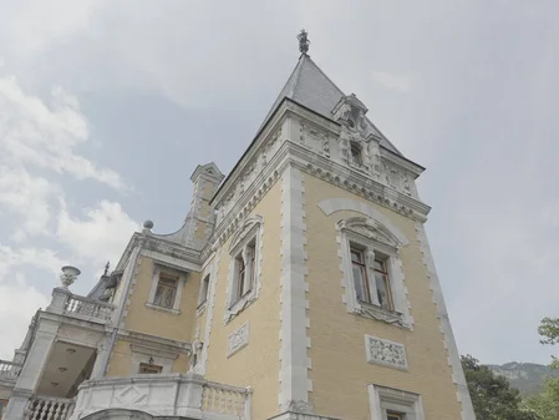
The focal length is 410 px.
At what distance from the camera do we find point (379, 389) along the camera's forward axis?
408 inches

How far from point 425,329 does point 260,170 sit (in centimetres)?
788

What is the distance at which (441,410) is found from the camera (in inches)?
440

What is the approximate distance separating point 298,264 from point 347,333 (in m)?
2.21

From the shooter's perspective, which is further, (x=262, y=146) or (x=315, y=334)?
(x=262, y=146)

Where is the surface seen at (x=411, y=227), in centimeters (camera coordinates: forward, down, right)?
(1569, 66, 499)

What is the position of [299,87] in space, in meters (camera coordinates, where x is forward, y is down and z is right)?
(17.90, -5.28, 0.86)

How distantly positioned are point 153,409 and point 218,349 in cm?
452

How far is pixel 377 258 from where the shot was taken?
45.9 feet

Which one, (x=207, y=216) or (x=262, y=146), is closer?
(x=262, y=146)

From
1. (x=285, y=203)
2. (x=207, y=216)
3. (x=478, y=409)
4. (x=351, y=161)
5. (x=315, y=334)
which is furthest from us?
(x=478, y=409)

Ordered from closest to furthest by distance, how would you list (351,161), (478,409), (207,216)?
(351,161), (207,216), (478,409)

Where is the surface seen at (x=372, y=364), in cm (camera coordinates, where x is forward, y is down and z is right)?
(1077, 401, 243)

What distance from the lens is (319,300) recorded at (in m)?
11.0

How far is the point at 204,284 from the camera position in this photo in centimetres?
1836

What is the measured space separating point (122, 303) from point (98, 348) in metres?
1.88

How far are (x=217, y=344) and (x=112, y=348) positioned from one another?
4.43 metres

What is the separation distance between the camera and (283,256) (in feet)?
38.1

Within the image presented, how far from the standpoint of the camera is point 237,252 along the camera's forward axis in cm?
1526

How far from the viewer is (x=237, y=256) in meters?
15.3

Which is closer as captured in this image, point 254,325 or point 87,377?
point 254,325

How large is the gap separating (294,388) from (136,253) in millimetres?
10991

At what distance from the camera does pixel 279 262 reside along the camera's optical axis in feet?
38.6
